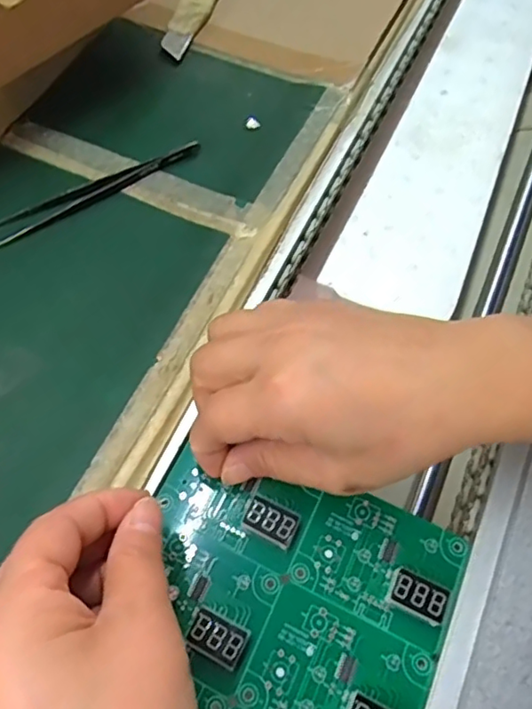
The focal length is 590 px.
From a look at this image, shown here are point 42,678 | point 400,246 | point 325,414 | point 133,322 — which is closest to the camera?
point 42,678

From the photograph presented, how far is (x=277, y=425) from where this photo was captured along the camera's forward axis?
22.2cm

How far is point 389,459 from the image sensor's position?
0.226 meters

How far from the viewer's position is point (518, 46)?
514 millimetres

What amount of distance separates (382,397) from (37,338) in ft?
0.591

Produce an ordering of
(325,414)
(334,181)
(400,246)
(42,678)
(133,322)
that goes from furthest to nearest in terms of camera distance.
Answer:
(400,246) → (334,181) → (133,322) → (325,414) → (42,678)

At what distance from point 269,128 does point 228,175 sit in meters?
0.048

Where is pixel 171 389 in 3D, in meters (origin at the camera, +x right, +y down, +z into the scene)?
(-0.046, 0.017, 0.287)

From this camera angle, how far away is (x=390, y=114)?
0.455 metres

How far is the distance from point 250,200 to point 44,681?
0.261 metres

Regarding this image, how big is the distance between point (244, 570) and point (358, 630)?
2.13 inches

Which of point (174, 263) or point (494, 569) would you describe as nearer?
point (494, 569)

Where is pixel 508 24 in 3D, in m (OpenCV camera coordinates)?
(0.218, -0.297, 0.525)

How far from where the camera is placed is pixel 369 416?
21.9 centimetres

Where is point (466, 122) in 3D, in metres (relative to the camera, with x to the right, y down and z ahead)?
(0.160, -0.186, 0.468)

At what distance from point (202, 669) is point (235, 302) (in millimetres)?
172

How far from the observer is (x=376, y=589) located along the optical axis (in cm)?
26.2

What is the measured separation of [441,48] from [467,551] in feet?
1.424

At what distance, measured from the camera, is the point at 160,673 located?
17.7 centimetres

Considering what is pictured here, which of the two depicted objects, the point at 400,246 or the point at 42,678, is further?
the point at 400,246

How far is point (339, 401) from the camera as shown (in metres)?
0.218

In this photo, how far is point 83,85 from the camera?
392 mm

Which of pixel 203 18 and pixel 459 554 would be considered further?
pixel 203 18
